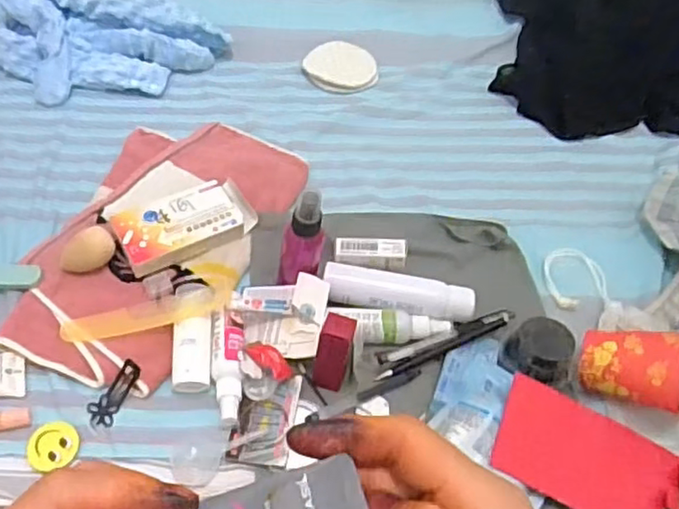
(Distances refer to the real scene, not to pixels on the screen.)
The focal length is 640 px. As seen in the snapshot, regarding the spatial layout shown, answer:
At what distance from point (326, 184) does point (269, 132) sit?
107 millimetres

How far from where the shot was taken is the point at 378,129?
0.83m

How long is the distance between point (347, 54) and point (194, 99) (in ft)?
0.73

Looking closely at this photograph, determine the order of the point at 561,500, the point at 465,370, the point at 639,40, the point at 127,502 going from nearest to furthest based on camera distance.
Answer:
the point at 127,502, the point at 561,500, the point at 465,370, the point at 639,40

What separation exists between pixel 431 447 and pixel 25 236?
571 millimetres

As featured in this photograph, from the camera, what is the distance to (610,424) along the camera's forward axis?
569mm

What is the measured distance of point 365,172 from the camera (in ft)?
2.59

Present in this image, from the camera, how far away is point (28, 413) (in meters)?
0.55

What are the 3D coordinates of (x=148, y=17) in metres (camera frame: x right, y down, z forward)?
(-0.264, -0.325, 0.858)

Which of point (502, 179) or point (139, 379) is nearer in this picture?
point (139, 379)

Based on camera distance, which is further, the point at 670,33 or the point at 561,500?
the point at 670,33

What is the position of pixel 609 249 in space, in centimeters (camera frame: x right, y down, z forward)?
(29.8, -0.6, 74.9)

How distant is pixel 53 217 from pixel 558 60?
0.72 metres

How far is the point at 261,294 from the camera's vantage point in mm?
651

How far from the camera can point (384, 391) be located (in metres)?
0.60

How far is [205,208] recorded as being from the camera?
663 mm

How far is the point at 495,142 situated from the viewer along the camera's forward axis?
837mm

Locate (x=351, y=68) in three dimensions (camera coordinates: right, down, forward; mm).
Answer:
(14, -257, 887)

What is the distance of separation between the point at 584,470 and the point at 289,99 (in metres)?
0.56

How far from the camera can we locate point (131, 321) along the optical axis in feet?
1.96

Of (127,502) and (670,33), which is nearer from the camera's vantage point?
(127,502)

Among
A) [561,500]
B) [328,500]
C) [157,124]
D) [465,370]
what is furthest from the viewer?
[157,124]

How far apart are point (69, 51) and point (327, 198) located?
1.361 feet
